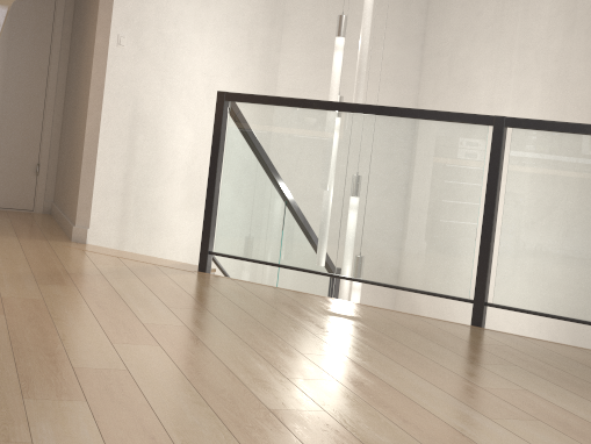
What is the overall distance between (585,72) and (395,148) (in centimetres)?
184

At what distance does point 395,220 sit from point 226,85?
8.83 feet

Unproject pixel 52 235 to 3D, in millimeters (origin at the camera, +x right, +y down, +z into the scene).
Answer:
(-1548, 89, 6498)

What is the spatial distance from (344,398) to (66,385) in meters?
0.88

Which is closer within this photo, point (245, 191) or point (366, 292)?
point (245, 191)

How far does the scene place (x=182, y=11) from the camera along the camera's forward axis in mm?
6844

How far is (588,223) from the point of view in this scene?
15.8 feet

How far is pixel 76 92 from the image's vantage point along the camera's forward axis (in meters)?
6.96

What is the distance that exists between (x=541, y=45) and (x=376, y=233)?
2366 millimetres

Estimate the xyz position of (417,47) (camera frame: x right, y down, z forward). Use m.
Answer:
(1.01, -1.45, 8.55)

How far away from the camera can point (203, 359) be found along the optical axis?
3619mm

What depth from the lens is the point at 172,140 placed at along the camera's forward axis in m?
6.96

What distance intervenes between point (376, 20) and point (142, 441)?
6.26 metres

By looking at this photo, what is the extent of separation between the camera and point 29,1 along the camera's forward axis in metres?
7.51

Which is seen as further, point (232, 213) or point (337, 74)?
point (337, 74)

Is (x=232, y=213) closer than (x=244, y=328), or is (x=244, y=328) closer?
(x=244, y=328)

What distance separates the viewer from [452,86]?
26.4 feet

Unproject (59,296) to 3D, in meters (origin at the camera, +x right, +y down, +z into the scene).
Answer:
(-1.02, 0.33, 4.44)

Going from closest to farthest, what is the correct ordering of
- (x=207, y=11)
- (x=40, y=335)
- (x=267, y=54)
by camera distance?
(x=40, y=335)
(x=207, y=11)
(x=267, y=54)

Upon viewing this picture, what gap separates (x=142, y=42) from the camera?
648 centimetres

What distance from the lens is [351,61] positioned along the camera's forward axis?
27.5 feet

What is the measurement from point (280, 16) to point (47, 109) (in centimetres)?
198

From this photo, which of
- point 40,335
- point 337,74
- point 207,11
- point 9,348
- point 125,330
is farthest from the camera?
point 207,11
